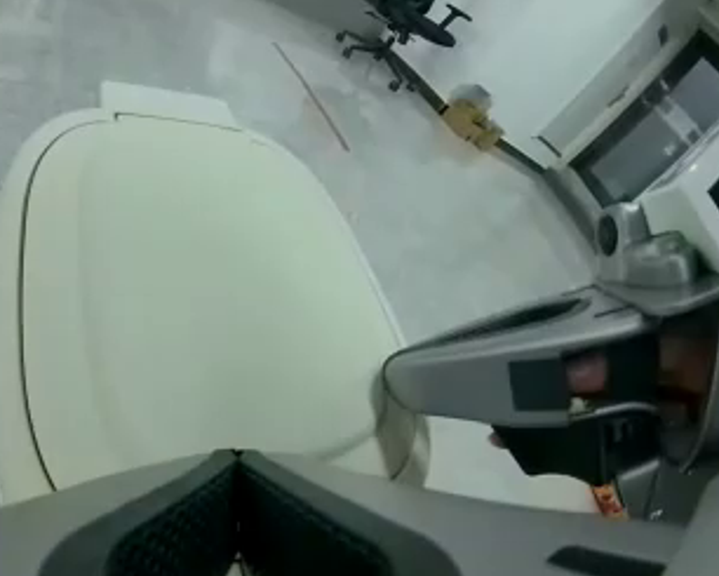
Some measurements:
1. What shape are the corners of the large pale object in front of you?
Rounded
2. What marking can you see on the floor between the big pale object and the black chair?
A thin reddish line
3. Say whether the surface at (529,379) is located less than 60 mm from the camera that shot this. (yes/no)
No.
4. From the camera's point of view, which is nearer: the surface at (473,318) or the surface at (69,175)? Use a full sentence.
Depth-wise, of the surface at (473,318) and the surface at (69,175), the nearer is the surface at (69,175).
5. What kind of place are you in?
You are in an indoor room with a pale grey floor and an office-style chair in the background.
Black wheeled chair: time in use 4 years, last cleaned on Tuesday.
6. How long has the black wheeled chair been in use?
4 years
